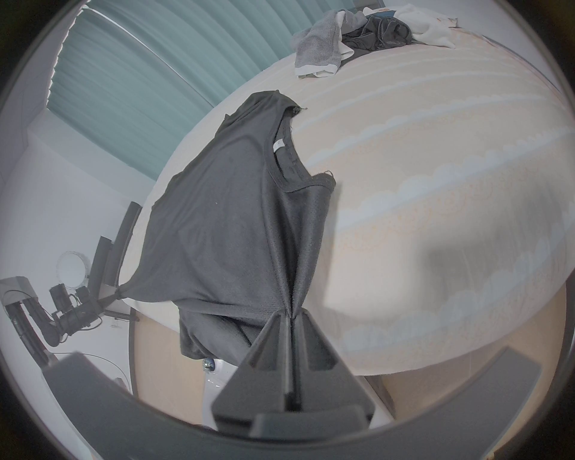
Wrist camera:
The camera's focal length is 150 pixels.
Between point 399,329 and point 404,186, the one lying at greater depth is point 404,186.
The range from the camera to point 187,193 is 283 mm.
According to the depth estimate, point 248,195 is 165 mm from the camera.
